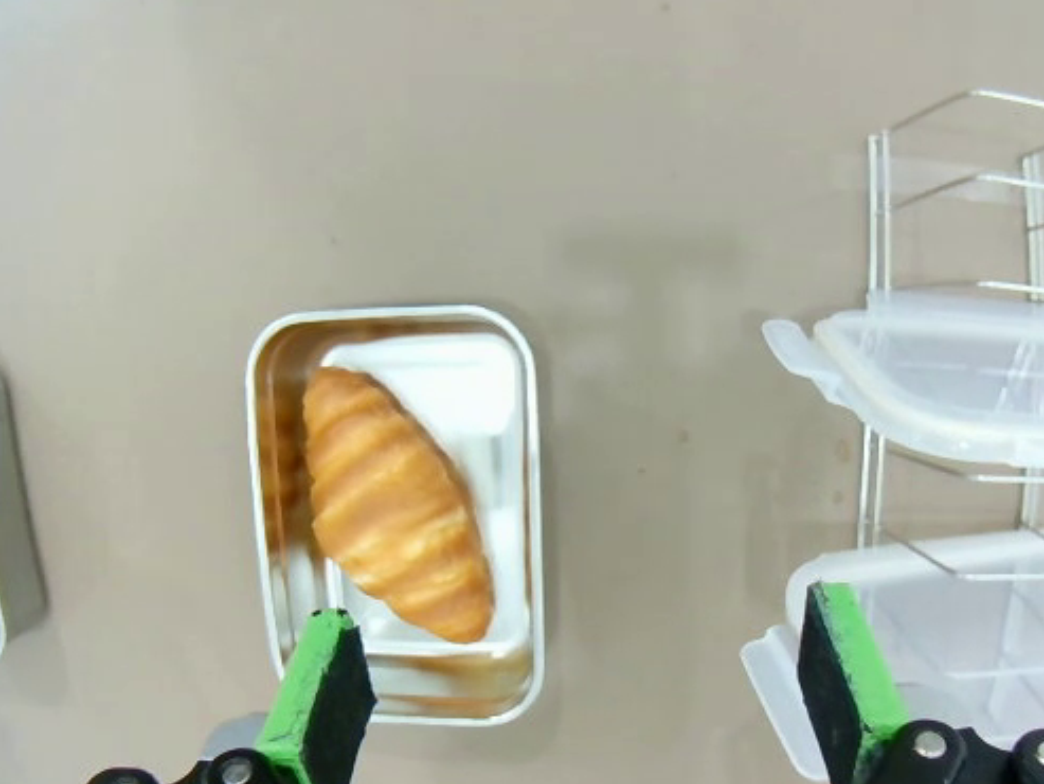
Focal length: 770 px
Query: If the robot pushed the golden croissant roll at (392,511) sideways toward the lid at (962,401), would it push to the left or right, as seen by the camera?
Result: Right.
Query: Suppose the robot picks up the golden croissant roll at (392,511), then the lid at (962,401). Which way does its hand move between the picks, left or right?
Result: Right.
